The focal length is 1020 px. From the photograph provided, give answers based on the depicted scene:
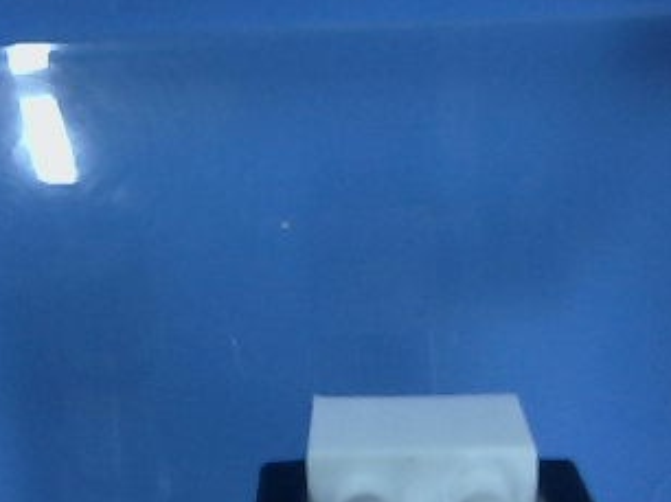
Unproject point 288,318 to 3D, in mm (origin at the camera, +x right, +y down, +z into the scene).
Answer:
(-10, 14, 219)

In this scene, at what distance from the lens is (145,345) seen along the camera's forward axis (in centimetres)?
22.0

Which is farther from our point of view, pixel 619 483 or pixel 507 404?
pixel 619 483

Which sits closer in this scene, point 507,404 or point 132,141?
point 507,404

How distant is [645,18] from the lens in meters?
0.203

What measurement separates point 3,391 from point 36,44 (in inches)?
2.95

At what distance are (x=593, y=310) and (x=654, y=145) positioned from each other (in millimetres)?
37

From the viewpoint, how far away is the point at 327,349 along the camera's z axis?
0.221 m

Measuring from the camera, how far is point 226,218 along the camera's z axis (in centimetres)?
21.4

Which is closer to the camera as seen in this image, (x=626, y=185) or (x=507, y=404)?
(x=507, y=404)

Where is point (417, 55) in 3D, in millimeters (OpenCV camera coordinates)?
(17, -40, 205)

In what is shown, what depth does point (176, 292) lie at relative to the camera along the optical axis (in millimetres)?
217

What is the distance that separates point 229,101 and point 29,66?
0.135 feet

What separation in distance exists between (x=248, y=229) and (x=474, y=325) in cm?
5.2

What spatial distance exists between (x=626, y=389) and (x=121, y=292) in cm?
11.0

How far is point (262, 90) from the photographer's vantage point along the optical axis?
207 mm

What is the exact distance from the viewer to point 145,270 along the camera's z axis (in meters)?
0.216

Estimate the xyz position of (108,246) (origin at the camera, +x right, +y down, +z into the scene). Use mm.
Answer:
(-48, -1, 215)

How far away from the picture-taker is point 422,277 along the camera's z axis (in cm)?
21.7

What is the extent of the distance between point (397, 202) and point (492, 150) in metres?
0.022

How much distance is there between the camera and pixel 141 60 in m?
0.205
